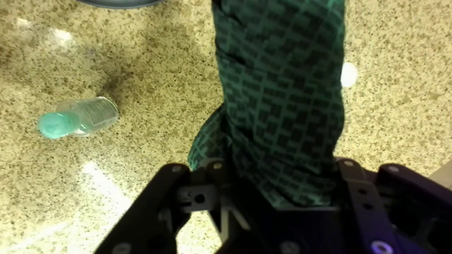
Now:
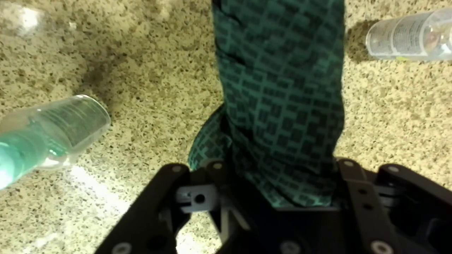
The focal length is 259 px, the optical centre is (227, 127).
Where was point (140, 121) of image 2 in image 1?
[138, 117]
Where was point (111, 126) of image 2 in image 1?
[119, 119]
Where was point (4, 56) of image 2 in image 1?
[56, 68]
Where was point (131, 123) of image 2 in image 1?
[132, 118]
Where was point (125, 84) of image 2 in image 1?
[130, 92]
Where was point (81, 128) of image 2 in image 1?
[99, 115]
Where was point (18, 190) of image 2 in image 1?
[52, 157]
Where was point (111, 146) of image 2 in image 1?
[117, 133]
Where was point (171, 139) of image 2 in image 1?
[158, 131]
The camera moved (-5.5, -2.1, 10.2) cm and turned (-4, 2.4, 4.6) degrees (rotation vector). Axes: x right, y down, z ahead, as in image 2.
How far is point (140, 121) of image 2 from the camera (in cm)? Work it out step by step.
Match in image 1: (138, 117)
Lens distortion: small
Without the rotation = (138, 117) rotated by (4, -2.4, -4.6) degrees = (124, 106)
Parallax in x = 124 - 140 = -16 px
Pixels from centre = 124 - 227 = -103 px
Depth = (focal length * move right - pixels from centre * move ahead) / parallax = (259 * (-5.5) - (-103) * 10.2) / (-16) = (-1424.5 - (-1050.6)) / (-16) = -373.9 / (-16) = 23.4 cm
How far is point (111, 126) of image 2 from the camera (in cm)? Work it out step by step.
Match in image 1: (119, 119)
Lens distortion: small
Without the rotation = (119, 119) rotated by (4, -2.4, -4.6) degrees = (105, 110)
Parallax in y = 110 - 126 = -16 px
Pixels from centre = 110 - 127 = -17 px
Depth = (focal length * move down - pixels from centre * move ahead) / parallax = (259 * (-2.1) - (-17) * 10.2) / (-16) = (-543.9 - (-173.4)) / (-16) = -370.5 / (-16) = 23.2 cm
